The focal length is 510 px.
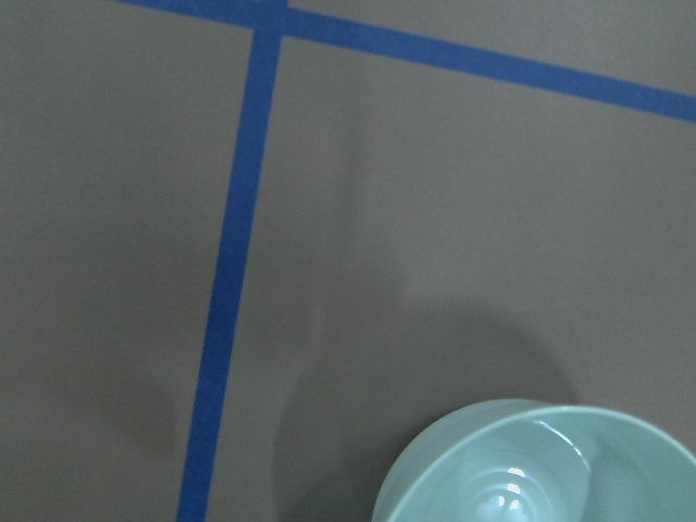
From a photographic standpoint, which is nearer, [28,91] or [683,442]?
[28,91]

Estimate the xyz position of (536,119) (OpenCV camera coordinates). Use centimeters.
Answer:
(7.0, -5.4, 18.7)

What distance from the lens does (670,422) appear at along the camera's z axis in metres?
0.198

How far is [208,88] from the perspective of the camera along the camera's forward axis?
6.80 inches

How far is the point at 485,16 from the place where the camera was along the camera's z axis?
0.600 ft

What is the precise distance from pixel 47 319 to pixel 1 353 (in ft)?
0.063

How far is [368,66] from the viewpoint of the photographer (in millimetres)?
179

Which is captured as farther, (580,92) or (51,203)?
(580,92)

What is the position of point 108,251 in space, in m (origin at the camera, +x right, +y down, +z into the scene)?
(-0.081, -0.004, 0.171)

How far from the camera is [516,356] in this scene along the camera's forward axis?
18.9 centimetres

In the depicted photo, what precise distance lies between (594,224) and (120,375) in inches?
7.07

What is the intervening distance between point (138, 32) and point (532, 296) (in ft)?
0.548

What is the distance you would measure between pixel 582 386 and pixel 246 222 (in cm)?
14.0

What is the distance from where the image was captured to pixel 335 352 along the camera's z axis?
0.593 feet

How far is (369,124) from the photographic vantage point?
0.589ft

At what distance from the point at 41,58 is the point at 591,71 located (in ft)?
0.634

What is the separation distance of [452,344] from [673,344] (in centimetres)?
8.9

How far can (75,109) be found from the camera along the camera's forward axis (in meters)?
0.168

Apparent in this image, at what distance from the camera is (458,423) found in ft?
0.584

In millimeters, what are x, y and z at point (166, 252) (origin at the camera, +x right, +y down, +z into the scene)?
(-62, -4, 173)
